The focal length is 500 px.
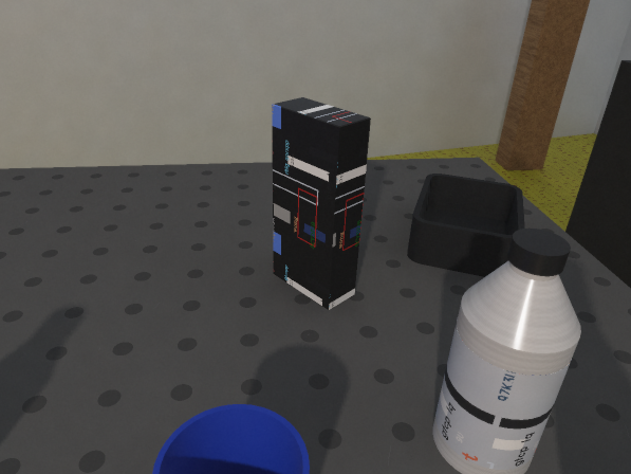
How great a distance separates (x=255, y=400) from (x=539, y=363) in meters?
0.209

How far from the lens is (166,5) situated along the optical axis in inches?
92.61

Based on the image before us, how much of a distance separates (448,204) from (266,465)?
0.472m

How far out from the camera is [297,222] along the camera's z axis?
1.538 ft

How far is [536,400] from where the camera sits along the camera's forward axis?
0.293m

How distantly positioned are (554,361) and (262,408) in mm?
162

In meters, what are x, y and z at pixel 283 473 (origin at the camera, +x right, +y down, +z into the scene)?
(-0.017, 0.124, 0.262)

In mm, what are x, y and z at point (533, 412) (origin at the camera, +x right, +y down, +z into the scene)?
(129, 104, 298)

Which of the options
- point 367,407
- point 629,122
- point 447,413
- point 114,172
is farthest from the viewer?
point 629,122

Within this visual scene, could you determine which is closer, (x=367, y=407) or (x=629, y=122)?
(x=367, y=407)

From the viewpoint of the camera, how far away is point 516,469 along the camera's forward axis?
0.327 meters

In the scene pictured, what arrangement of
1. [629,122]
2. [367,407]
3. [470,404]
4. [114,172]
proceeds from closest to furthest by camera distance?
[470,404] < [367,407] < [114,172] < [629,122]

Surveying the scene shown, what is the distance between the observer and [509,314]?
0.278 metres

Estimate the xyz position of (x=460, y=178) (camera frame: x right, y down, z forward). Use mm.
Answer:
(186, -76, 640)

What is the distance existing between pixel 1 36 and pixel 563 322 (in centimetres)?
262.9

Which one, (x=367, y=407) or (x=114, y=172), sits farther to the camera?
(x=114, y=172)

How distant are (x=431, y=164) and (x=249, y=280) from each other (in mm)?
429

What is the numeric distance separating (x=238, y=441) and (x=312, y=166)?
237 mm

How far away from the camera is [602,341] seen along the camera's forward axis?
1.502 feet

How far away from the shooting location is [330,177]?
1.363 ft

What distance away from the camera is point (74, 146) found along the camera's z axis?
8.264 ft

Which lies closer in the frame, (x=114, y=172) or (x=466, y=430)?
(x=466, y=430)

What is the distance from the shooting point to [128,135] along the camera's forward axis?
258.6 centimetres
